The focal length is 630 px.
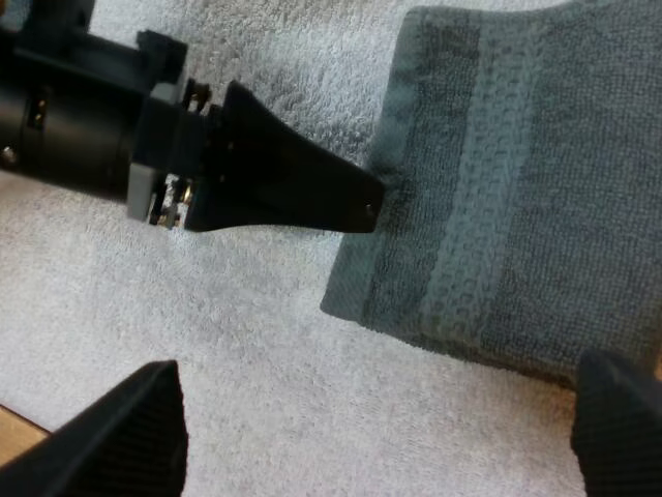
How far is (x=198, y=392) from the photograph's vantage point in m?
0.340

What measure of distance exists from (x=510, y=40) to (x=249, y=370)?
20.1 centimetres

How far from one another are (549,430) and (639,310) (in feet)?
0.213

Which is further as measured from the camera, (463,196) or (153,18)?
(153,18)

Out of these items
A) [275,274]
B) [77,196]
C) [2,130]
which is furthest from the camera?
[77,196]

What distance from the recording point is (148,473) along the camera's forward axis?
3.65 inches

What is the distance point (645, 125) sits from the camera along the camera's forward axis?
0.780 feet

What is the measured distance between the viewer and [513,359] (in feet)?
0.820

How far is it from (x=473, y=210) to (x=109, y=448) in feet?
0.674

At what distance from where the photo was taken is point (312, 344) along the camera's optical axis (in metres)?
0.314

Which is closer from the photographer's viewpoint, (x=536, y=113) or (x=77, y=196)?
(x=536, y=113)

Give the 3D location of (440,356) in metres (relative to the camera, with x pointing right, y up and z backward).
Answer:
(0.046, -0.045, -0.286)

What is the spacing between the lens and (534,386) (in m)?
0.268

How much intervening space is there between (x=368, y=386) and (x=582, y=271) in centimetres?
11.3

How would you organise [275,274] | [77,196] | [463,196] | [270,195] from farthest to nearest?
[77,196], [275,274], [463,196], [270,195]

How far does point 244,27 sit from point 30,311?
0.221 meters

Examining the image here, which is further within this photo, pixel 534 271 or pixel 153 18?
pixel 153 18

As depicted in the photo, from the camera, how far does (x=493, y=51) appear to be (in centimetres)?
27.2

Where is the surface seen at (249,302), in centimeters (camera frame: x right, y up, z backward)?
(-4.7, -2.4, -33.3)

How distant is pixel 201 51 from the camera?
0.366 m

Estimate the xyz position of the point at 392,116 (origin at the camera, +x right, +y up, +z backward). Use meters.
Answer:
(0.025, 0.065, -0.290)

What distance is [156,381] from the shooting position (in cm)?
9.7

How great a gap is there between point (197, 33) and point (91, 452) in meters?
0.335
